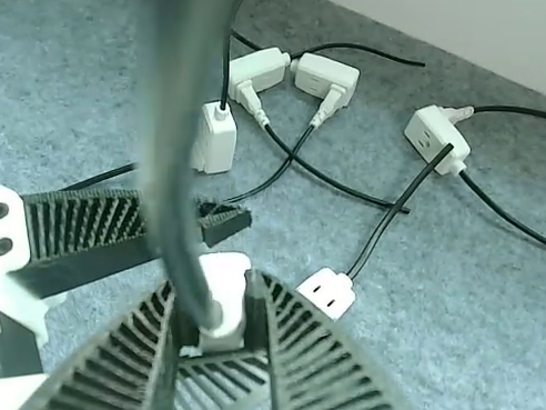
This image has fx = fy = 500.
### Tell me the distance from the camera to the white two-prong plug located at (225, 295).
Roughly 11.6cm

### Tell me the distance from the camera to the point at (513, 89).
Roughly 46.8cm

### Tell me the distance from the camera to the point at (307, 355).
Roughly 9.6cm

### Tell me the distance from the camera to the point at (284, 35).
Roughly 46.3cm

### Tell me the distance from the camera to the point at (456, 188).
Roughly 40.3cm

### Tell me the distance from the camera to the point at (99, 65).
Roughly 41.3cm

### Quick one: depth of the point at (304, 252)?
Roughly 35.6cm

